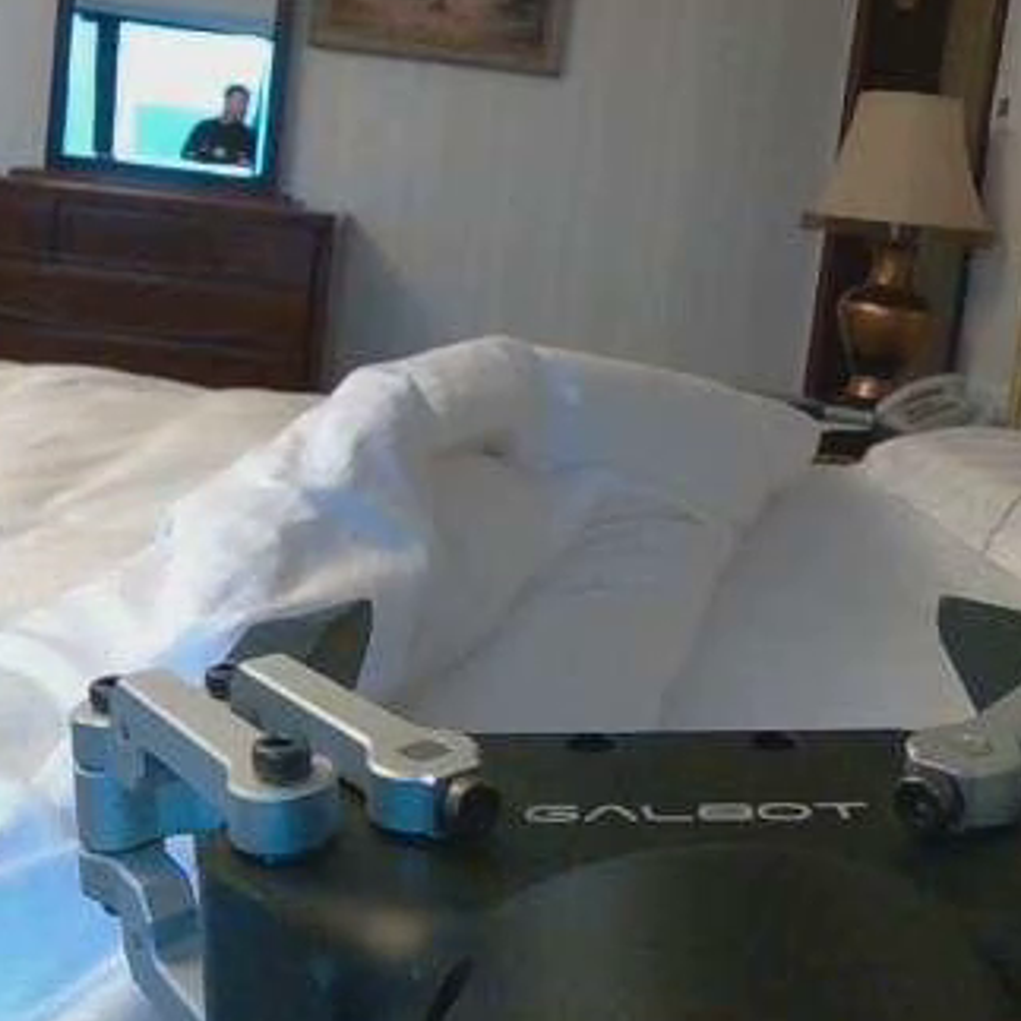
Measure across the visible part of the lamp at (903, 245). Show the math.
Physical size ~ 56.7 cm
Opposite edges: (874, 94), (924, 348)
Size in the image = sqrt((924 - 874)**2 + (348 - 94)**2) = 259 px
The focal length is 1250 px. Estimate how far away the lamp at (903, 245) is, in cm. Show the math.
Depth = focal length * physical size / size in the image = 1250 * 56.7 / 259 = 273.6 cm
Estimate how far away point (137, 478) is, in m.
1.388
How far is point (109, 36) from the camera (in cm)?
368.4
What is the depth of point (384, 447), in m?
0.633
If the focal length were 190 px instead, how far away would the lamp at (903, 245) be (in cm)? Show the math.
Depth = focal length * physical size / size in the image = 190 * 56.7 / 259 = 41.6 cm
